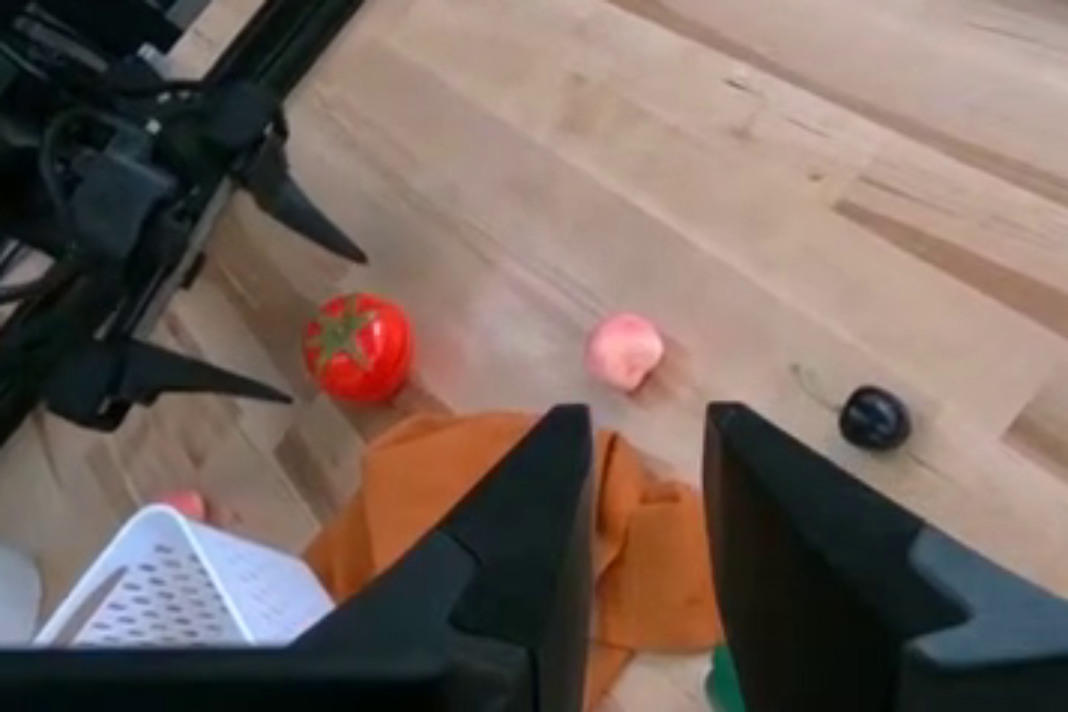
Hmm, which would you say is smaller in real life, the tomato at (357, 339) or the small pink fruit at (623, 345)?
the small pink fruit
Moving the small pink fruit at (623, 345) horizontally to reach the white perforated plastic container at (145, 587): right or left?
left
In terms of the image's left and right, which way does the tomato at (357, 339) go to reach the small pink fruit at (623, 345)?
right
